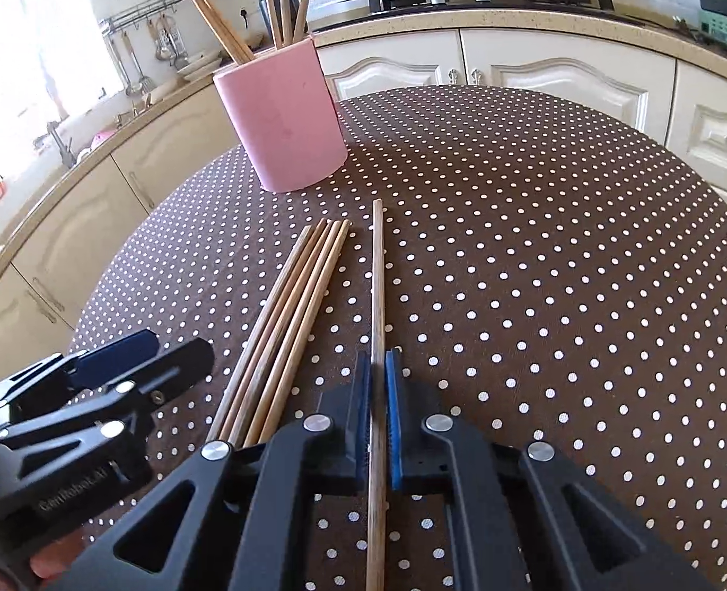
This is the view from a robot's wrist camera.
the loose chopsticks at pixel (291,312) → the single chopstick at pixel (377,268) length: 0.05m
farther item, the spot at pixel (196,348) vs the loose chopsticks at pixel (291,312): The loose chopsticks at pixel (291,312)
straight-line distance the spot at pixel (339,235) to the spot at pixel (395,33): 0.58m
Euclidean the spot at pixel (630,462)–the spot at pixel (250,29): 1.93m
